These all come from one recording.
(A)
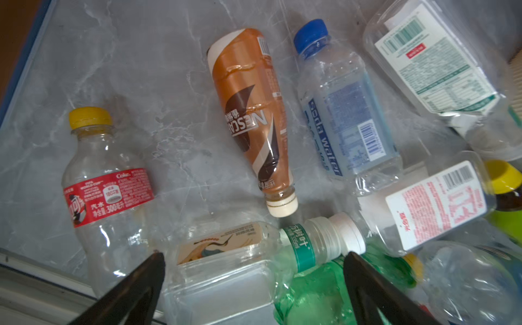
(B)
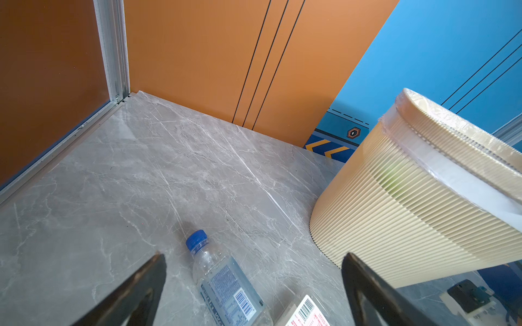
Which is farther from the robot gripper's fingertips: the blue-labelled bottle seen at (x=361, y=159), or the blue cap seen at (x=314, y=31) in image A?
the blue cap

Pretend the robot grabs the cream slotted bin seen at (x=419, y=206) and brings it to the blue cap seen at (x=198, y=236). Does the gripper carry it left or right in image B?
left

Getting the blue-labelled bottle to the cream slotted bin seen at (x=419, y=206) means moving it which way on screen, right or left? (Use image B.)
right

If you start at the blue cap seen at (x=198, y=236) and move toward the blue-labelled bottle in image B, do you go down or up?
down

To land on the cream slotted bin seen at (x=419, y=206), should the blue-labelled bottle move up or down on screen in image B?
up

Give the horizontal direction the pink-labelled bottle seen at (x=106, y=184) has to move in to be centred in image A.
right

